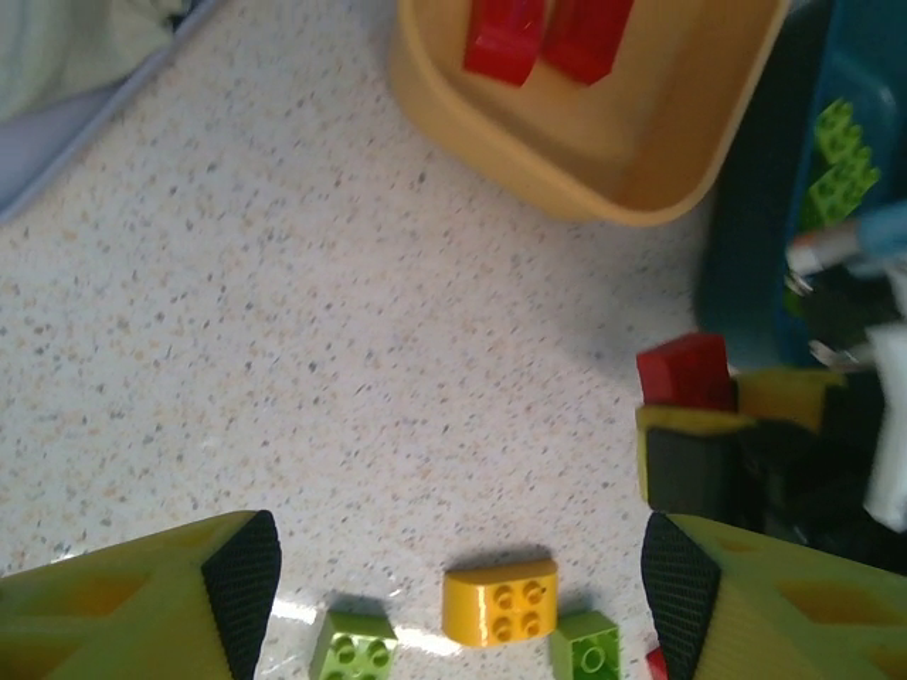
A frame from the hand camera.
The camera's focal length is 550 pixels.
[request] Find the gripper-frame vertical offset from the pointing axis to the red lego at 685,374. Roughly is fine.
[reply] 41 mm down
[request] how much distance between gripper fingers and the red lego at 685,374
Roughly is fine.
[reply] About 160 mm
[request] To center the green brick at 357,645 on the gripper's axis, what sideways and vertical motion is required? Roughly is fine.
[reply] 46 mm left / 162 mm down
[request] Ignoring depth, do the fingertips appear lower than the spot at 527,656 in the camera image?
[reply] No
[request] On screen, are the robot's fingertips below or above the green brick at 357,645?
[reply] Above
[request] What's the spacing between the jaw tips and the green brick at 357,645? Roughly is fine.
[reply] About 190 mm
